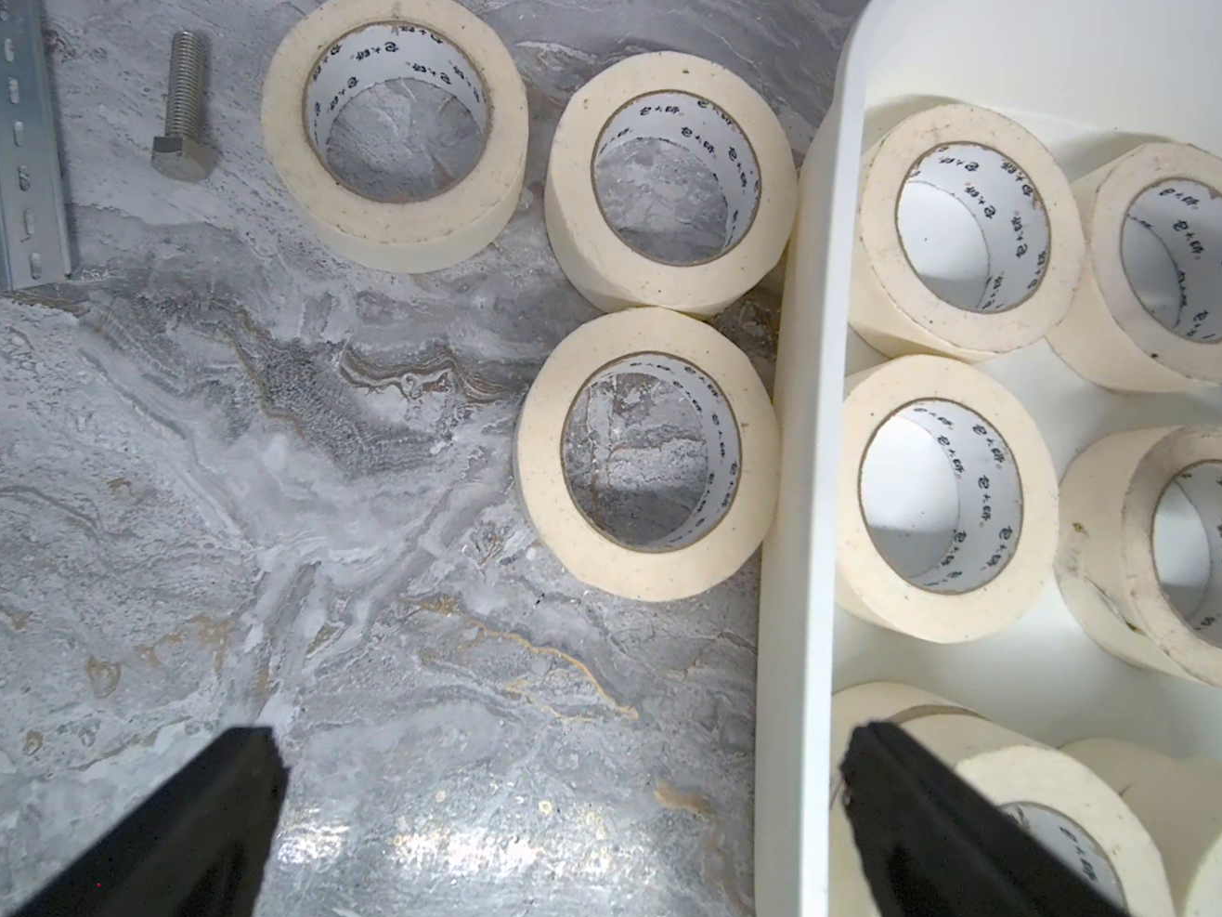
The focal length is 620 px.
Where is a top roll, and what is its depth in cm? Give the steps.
Location: (382, 33)
Edge pixels: (263, 129), (526, 129)
Size in pixels = 526 - 263 = 263 px
Physical size ≈ 11.2 cm
Distance from the camera = focal length · physical size / size in pixels = 620 · 11.2 / 263 = 26.4 cm
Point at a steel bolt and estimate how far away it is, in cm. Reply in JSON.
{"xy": [183, 157], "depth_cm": 27.4}
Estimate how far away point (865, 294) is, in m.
0.294
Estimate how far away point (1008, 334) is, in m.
0.289
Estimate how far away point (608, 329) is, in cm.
27.0
